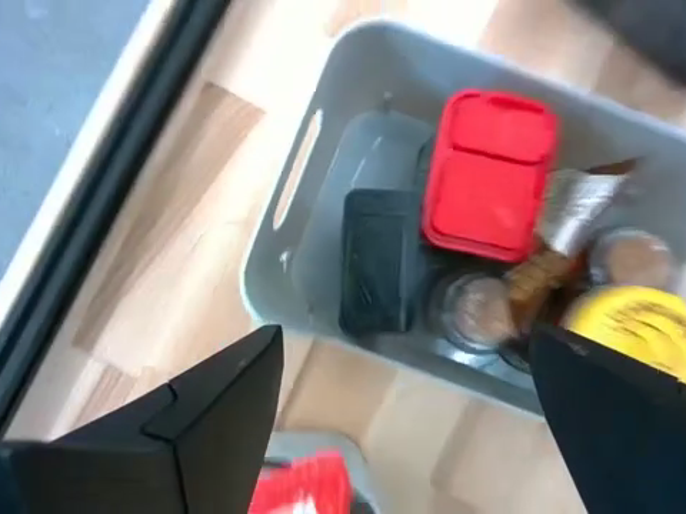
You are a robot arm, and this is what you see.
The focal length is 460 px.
How far ahead of the fingertips, along the gripper's axis, is the red rectangular seasoning can located at [489, 174]?
=> about 86 mm
which direction should the robot hand go, and how much, to face the red rectangular seasoning can located at [489, 174] straight on
=> 38 mm to the right and 25 mm up
Find the depth of the black seasoning can located at [379, 264].
=> about 180 mm
How far across, left or right, is the black seasoning can located at [379, 264] from the jaws?
=> 5 mm to the left
